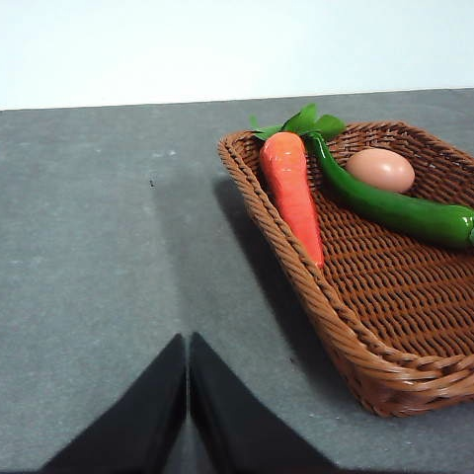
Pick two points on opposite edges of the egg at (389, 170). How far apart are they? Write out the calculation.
Real size ≈ 5.8 cm
Endpoints: (350, 158), (414, 179)
Apparent size = sqrt((414 - 350)^2 + (179 - 158)^2) = 67 px
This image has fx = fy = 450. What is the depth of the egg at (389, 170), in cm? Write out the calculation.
Depth = focal length * real size / apparent size = 450 * 5.8 / 67 = 39.0 cm
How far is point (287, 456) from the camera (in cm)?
6.9
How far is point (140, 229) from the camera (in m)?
0.403
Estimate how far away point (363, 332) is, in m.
0.202
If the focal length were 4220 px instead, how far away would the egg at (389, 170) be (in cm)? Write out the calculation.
Depth = focal length * real size / apparent size = 4220 * 5.8 / 67 = 365.3 cm
